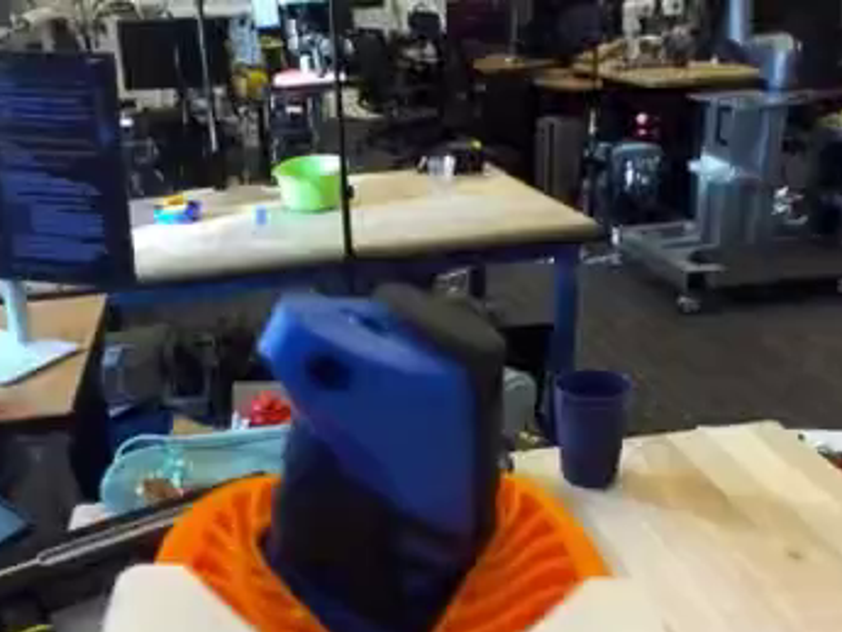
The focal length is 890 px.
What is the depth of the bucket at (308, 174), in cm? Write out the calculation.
Physical span: about 15.6 cm
Opposite edges: (277, 183), (338, 183)
Apparent span = 338 - 277 = 61 px
Distance = focal length * physical span / apparent span = 890 * 15.6 / 61 = 227.6 cm
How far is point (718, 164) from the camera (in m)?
3.843
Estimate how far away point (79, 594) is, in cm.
28.1
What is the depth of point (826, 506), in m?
0.821
